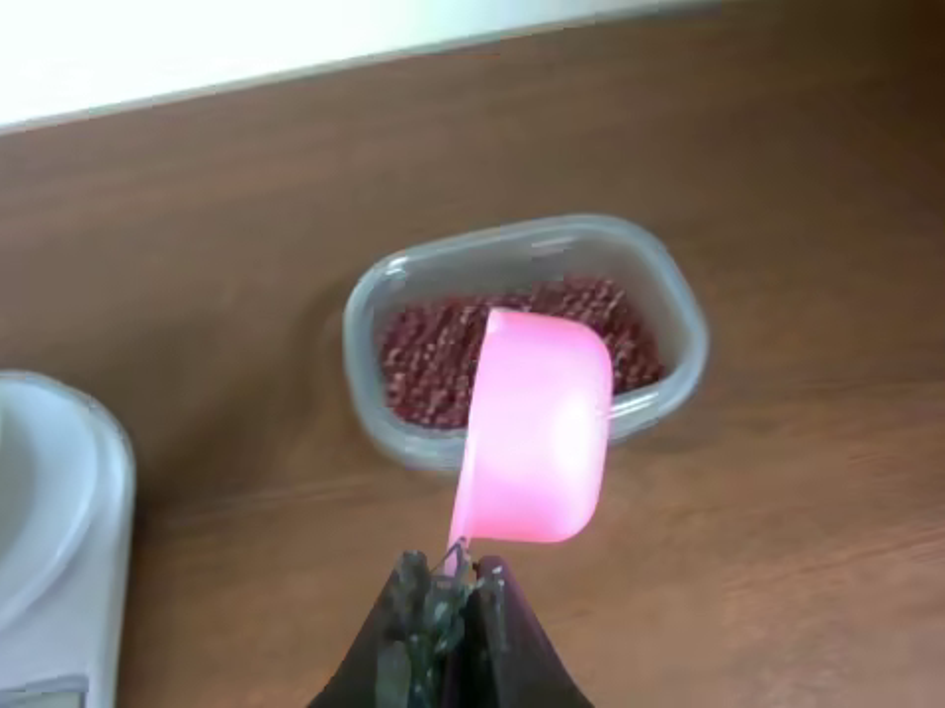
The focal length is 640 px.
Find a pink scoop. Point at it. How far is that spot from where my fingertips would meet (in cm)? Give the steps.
Where the fingertips would meet: pixel (461, 587), depth ≈ 9.5 cm
Pink scoop: pixel (528, 493), depth ≈ 10.5 cm
Ahead = object depth - fingertip depth = 10.5 - 9.5 = 1.0 cm
Right of the fingertips ≈ 1.1 cm
Down from the fingertips ≈ -1.2 cm
Distance = √(ahead² + right² + down²) = √(1.0² + 1.1² + (-1.2)²) = 1.9 cm
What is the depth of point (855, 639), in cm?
28.0
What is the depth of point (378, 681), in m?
0.060
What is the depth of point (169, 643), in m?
0.294
